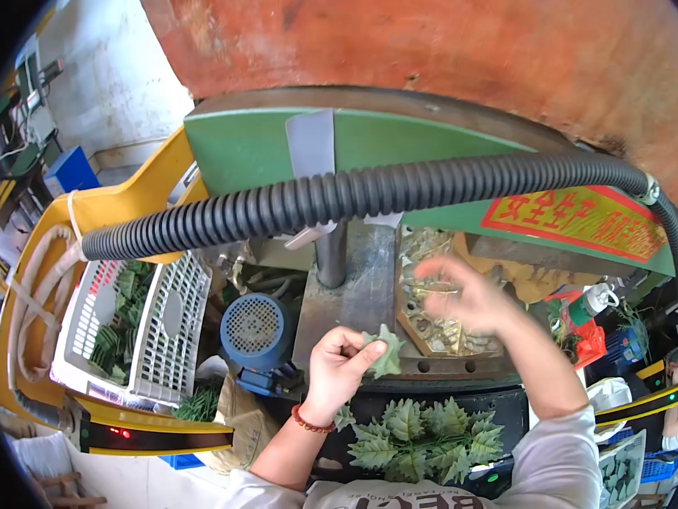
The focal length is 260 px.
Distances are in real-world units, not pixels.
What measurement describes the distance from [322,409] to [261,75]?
1.037 ft

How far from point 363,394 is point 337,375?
0.19 meters

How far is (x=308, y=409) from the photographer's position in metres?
0.27

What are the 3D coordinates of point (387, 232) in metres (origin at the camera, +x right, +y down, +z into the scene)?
(0.102, -0.047, 0.544)

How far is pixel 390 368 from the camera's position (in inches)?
12.15

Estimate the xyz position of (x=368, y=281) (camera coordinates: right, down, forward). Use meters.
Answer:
(0.053, 0.049, 0.472)

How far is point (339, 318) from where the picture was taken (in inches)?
16.89

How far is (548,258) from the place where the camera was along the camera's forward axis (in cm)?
13.7

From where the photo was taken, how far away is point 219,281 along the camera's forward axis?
0.96 m

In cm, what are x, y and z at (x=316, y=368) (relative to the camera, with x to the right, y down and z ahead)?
(-2.9, 13.3, 28.8)

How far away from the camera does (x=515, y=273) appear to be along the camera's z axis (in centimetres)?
15.9

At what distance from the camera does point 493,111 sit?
3.75 inches

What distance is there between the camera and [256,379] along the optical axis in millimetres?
639

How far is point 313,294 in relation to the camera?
45.5 centimetres
